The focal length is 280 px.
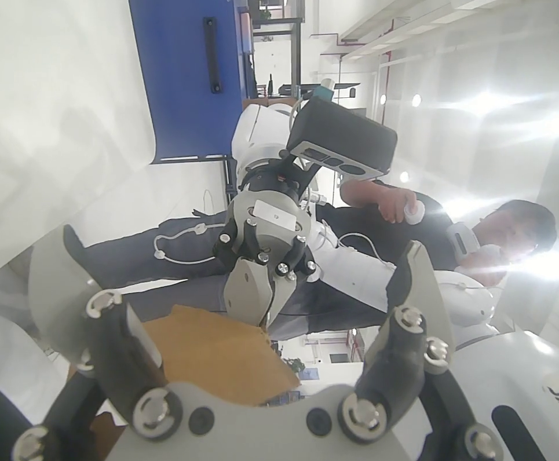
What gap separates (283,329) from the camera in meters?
0.830

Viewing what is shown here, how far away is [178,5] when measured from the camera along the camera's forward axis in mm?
500

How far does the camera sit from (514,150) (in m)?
4.575

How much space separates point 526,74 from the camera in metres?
4.247

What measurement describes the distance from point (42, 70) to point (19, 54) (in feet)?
0.099

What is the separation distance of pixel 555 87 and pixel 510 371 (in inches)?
222.86

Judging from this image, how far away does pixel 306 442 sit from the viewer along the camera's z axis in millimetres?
57

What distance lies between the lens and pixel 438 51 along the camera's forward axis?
5787 millimetres

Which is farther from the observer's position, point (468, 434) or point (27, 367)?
point (27, 367)

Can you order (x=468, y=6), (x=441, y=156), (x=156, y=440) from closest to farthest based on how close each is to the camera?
(x=156, y=440), (x=468, y=6), (x=441, y=156)

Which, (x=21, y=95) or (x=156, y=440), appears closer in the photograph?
(x=156, y=440)

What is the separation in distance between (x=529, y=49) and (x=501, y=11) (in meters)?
0.926

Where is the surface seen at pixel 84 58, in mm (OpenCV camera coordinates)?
(-252, -223, 332)

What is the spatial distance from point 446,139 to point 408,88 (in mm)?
1824

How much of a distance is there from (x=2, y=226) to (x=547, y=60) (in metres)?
6.158

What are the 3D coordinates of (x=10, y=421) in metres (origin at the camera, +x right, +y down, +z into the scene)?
(-0.513, 0.367, 0.461)

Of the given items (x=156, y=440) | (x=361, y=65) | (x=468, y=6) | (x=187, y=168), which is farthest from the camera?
(x=361, y=65)

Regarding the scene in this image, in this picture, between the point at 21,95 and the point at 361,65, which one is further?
the point at 361,65

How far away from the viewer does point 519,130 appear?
4470mm

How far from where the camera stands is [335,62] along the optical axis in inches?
281.82

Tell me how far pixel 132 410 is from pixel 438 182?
23.329 ft

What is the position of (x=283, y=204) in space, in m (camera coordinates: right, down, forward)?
(0.004, -0.023, 0.249)

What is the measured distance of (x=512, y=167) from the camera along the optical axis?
4.617 m
